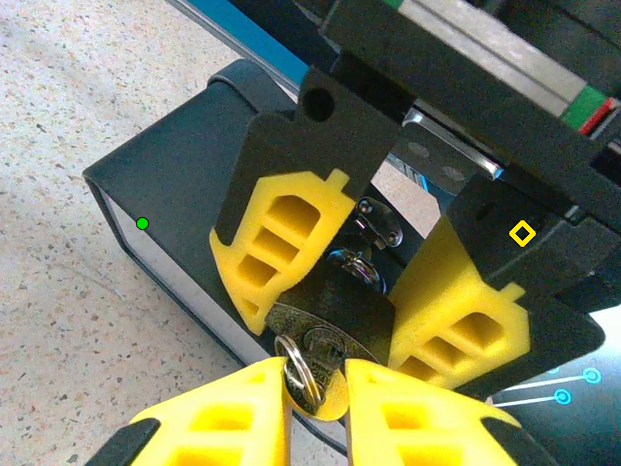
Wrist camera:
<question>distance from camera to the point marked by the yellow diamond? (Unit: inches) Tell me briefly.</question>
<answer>Estimated at 2.7 inches.</answer>
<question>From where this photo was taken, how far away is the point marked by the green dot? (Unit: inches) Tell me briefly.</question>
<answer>Roughly 4.8 inches from the viewpoint.</answer>
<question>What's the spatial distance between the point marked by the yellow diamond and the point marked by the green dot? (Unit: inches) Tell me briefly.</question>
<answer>It comes to 4.2 inches.</answer>
